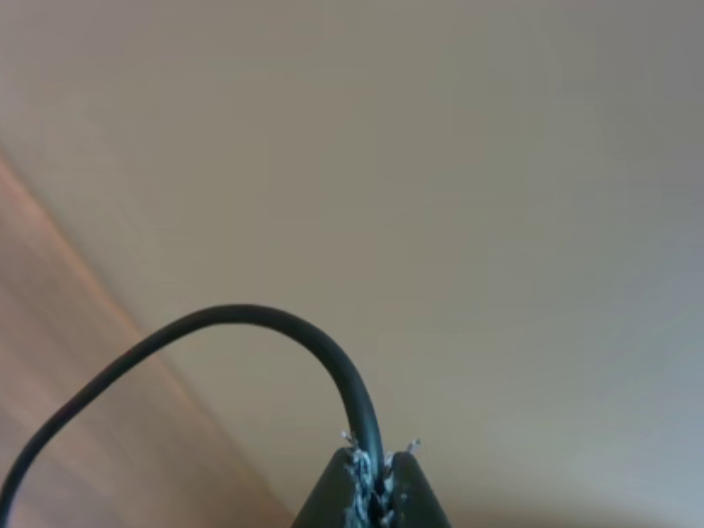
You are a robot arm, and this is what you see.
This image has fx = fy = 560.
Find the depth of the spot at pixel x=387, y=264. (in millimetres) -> About 573 mm from the camera.
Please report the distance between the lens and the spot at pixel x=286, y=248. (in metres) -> Somewhere near 0.580 m.
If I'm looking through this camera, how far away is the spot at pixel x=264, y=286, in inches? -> About 24.3 in.
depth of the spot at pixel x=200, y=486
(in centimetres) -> Its depth is about 73.1 cm.
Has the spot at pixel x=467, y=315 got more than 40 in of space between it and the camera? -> no
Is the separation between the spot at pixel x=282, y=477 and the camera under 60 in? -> yes
